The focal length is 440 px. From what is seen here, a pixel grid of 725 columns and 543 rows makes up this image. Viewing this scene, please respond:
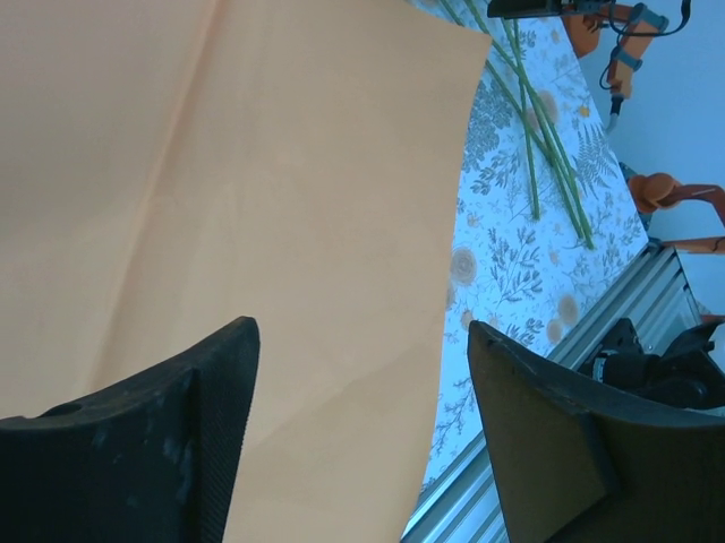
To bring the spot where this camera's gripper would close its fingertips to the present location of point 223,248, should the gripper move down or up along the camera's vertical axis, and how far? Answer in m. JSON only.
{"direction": "up", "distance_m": 0.036}

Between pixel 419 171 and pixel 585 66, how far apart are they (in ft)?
1.497

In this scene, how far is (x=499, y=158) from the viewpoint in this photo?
510mm

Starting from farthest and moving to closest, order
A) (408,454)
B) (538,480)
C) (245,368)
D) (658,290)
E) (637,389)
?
(658,290) > (637,389) > (408,454) > (245,368) > (538,480)

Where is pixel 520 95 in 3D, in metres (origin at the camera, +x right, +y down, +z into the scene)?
(0.203, -0.221, 0.550)

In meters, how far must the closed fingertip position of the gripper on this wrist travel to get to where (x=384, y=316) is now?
0.246

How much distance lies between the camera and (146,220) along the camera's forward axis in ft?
0.984

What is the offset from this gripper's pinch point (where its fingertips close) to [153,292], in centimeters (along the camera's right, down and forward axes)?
(-13.8, -0.5, 14.7)

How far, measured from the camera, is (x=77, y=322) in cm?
27.1

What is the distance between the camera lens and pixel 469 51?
507 mm

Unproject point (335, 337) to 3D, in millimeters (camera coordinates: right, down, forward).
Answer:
(-18, 54, 365)

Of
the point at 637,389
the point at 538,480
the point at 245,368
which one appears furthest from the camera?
the point at 637,389

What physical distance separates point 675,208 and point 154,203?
2.482ft

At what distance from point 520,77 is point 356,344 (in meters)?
0.397

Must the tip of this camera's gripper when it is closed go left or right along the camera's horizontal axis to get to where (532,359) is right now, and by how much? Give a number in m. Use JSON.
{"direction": "right", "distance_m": 0.040}

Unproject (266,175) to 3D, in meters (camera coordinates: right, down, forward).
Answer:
(-0.072, -0.077, 0.351)

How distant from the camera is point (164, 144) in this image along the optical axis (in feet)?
1.026

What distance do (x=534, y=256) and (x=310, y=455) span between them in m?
0.343

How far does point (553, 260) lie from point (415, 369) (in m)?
0.252

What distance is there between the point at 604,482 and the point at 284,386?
292 millimetres

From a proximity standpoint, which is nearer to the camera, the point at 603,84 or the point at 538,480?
the point at 538,480

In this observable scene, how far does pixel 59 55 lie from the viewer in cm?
28.4

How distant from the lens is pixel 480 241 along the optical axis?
1.556ft

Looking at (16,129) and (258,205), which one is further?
(258,205)

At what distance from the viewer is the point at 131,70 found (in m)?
0.307

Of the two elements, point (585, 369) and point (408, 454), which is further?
point (585, 369)

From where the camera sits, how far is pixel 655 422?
0.205 ft
